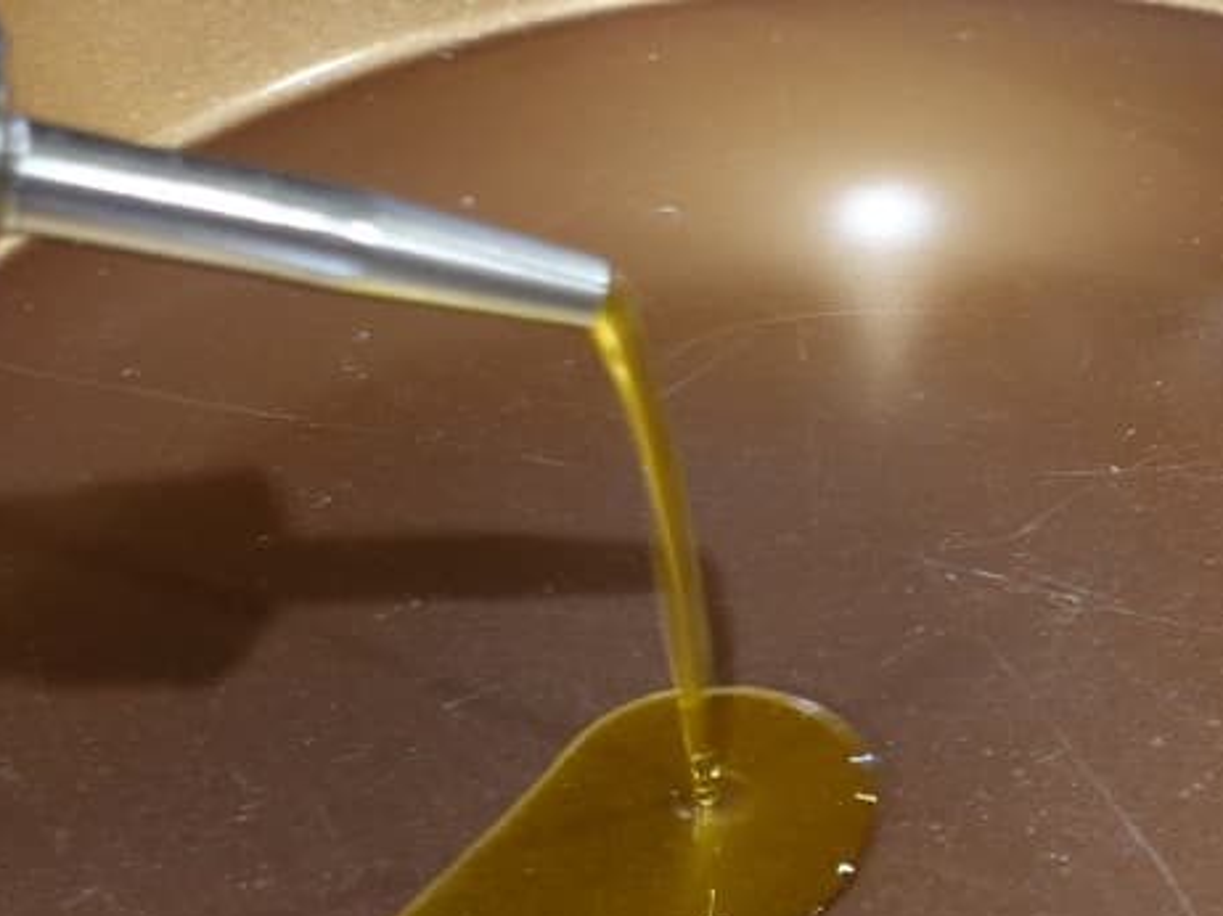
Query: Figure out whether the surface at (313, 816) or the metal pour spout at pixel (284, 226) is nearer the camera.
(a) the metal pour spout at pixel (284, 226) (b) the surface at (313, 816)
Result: a
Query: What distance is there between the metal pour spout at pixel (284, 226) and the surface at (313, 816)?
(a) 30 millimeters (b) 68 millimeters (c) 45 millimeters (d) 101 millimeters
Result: b
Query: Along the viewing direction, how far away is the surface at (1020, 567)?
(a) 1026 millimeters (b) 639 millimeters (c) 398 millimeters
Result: c
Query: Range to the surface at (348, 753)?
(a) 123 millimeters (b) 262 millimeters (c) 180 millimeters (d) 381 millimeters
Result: d
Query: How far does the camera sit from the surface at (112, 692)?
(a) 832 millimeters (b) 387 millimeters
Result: b
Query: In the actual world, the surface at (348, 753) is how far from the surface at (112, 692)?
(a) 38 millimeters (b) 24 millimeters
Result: b
